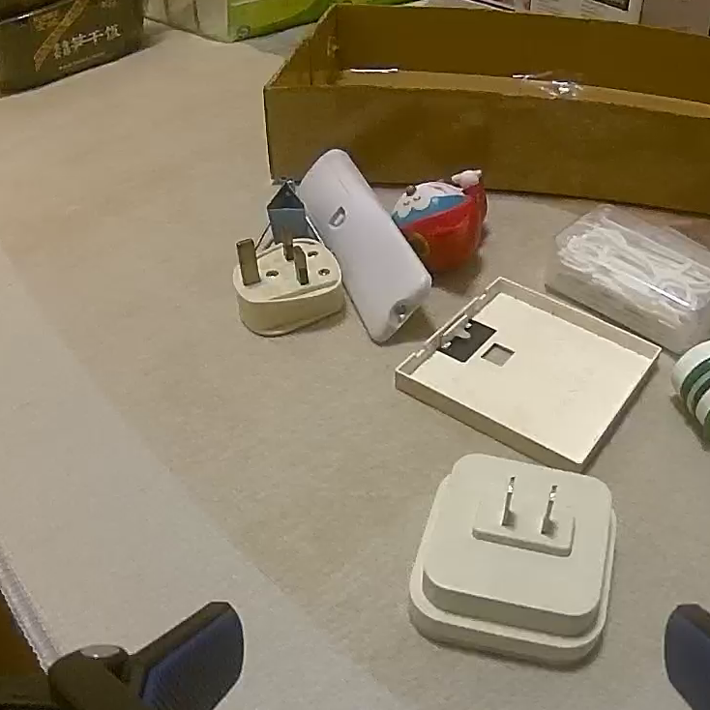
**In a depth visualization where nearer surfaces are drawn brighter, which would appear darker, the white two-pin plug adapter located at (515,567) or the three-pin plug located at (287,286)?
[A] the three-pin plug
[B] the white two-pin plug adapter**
[A] the three-pin plug

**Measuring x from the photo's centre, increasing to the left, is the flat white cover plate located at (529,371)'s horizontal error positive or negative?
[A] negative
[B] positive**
[A] negative

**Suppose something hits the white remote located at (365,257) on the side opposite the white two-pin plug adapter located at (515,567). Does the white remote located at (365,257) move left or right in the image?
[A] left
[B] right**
[B] right

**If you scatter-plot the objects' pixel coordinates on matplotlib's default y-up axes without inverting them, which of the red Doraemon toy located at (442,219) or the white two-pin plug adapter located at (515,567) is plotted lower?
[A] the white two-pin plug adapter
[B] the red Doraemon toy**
[B] the red Doraemon toy

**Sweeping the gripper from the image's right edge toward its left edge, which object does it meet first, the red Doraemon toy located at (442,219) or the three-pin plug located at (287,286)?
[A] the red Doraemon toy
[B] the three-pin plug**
[A] the red Doraemon toy

